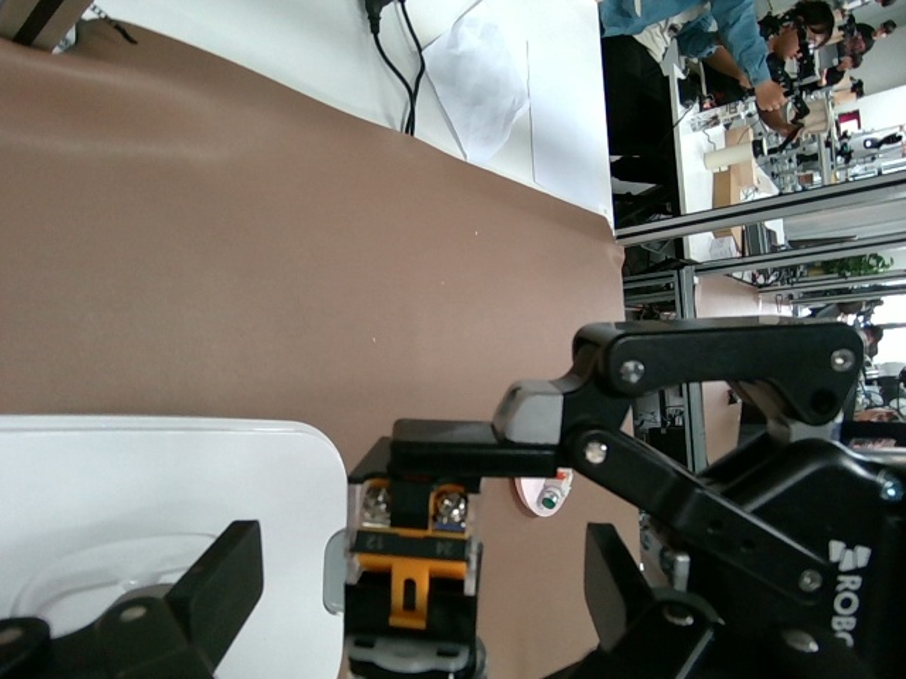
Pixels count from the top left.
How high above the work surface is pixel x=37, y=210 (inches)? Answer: ~0 inches
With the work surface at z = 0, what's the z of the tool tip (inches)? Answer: ~16 inches
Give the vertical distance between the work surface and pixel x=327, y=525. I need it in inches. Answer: ~6 inches
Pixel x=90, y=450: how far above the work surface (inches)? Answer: ~6 inches
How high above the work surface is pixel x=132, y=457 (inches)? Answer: ~6 inches
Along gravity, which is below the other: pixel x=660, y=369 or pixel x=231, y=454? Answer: Pixel x=231, y=454
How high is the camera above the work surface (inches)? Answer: ~20 inches
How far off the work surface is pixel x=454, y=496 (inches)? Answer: ~17 inches
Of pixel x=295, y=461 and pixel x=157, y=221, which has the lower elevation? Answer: Pixel x=157, y=221
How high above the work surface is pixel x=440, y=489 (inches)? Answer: ~17 inches
